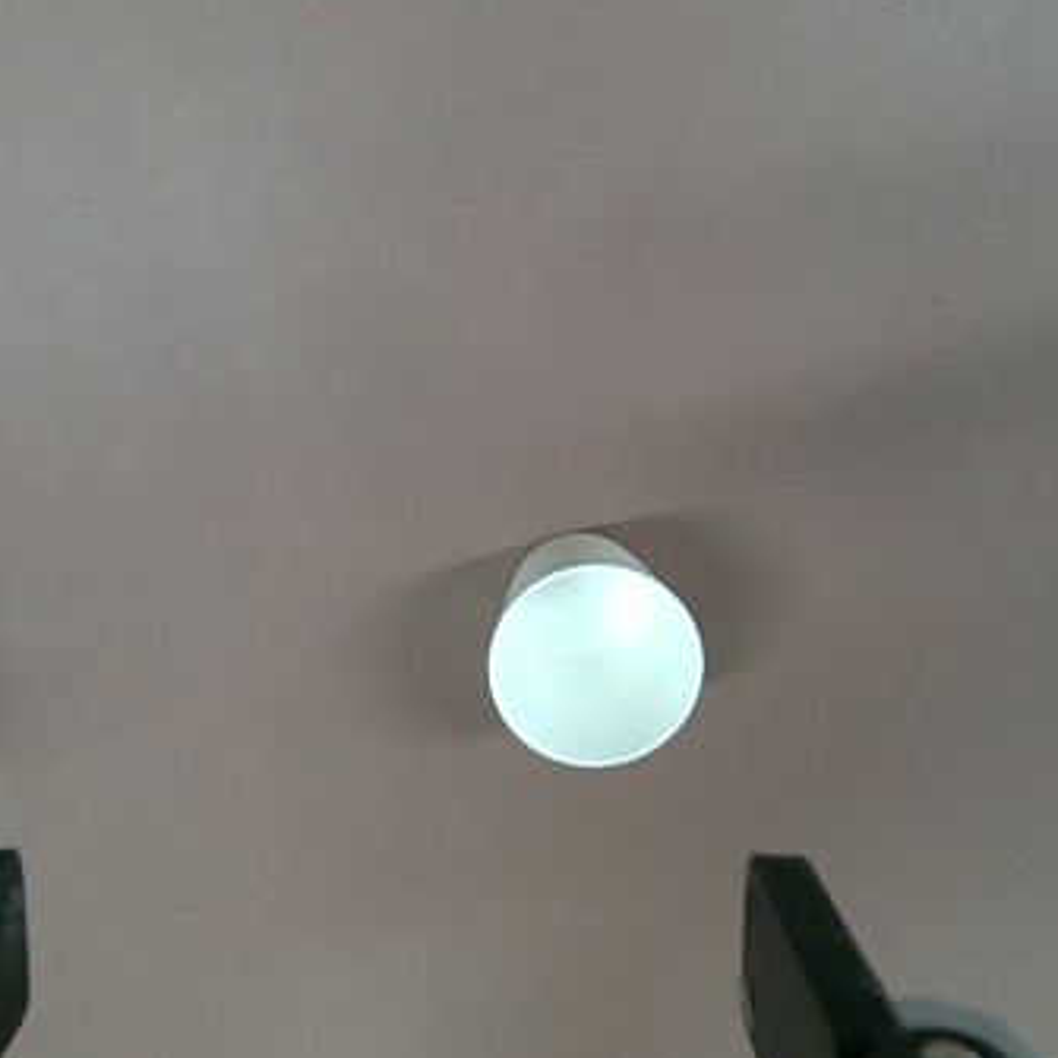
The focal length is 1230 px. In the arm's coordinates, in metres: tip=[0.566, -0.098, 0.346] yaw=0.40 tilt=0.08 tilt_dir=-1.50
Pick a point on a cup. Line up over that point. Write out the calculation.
Cup: pixel (595, 658)
Going straight down, the gripper lands at: (459, 466)
Offset right in the picture ≈ 0.049 m
Offset up in the picture ≈ -0.056 m
Picture right, in the arm's axes = (cos(yaw), sin(yaw)) = (cos(0.40), sin(0.40)) = (0.921, 0.389)
Picture up, in the arm's axes = (-sin(yaw), cos(yaw)) = (-0.389, 0.921)
Move = offset right × picture right + offset up × picture up = 0.049 × (0.921, 0.389) + (-0.056) × (-0.389, 0.921) = (0.067, -0.033) m
Target = tip + move = (0.566, -0.098) + (0.067, -0.033) = (0.633, -0.131) m
Distance to move = √(0.067² + (-0.033)²) = 0.075 m
Lined up before moving (within 0.02 m)? 0.075 ≥ 0.02, so no
